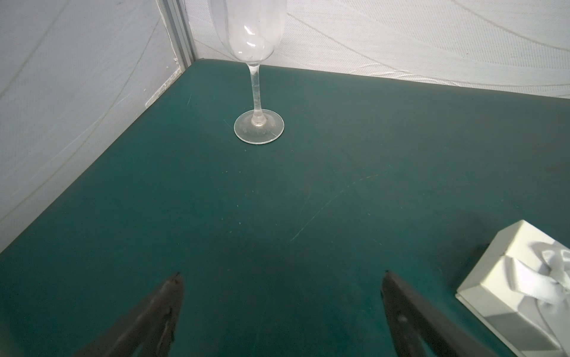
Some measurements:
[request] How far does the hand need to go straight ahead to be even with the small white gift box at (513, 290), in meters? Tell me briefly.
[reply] Estimated 0.019 meters.
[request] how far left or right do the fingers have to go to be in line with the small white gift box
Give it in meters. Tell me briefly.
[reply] It comes to 0.148 meters to the right.
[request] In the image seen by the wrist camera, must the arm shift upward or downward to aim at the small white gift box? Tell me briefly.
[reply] Go down.
